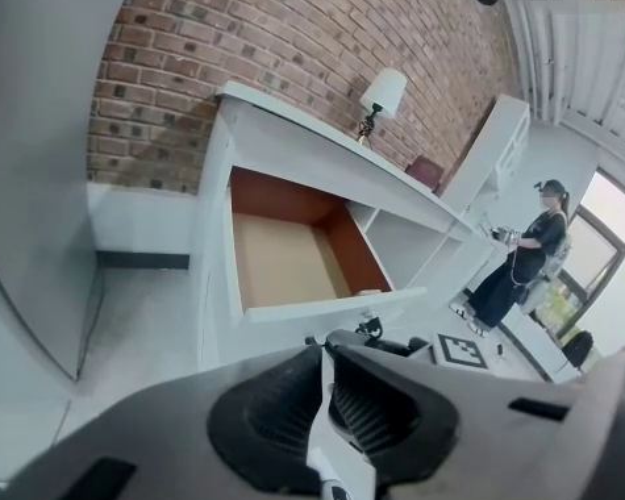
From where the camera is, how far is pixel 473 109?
105.4 cm

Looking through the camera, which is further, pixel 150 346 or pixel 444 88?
pixel 444 88

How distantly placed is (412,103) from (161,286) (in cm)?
151.4

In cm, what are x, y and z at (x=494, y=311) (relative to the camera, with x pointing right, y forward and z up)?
(168.8, 140.1, -58.7)

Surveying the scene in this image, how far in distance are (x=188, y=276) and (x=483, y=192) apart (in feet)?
8.43

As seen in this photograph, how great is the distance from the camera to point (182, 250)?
2.571ft

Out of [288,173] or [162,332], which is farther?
[162,332]

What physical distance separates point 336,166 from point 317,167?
0.03 metres

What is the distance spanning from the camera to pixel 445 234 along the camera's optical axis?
71.9 cm

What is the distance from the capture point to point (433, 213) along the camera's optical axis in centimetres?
56.1

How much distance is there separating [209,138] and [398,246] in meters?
0.92

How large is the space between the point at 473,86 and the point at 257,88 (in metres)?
1.49

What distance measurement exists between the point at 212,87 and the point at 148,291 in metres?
0.79

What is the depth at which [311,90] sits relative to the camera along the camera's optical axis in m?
0.65

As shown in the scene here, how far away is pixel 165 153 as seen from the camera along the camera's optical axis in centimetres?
56.8

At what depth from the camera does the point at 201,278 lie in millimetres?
334

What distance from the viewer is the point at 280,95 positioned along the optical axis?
0.62m

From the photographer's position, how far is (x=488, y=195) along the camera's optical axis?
62.72 inches

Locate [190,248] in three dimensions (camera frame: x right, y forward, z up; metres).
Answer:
(-0.532, 0.794, 0.007)

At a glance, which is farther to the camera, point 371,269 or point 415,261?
point 415,261

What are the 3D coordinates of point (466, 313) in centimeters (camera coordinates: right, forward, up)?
(151.5, 160.3, -64.5)

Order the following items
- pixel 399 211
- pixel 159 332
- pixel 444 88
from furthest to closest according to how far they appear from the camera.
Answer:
1. pixel 444 88
2. pixel 159 332
3. pixel 399 211

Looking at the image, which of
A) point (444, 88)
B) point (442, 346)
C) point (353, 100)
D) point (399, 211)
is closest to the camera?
point (442, 346)
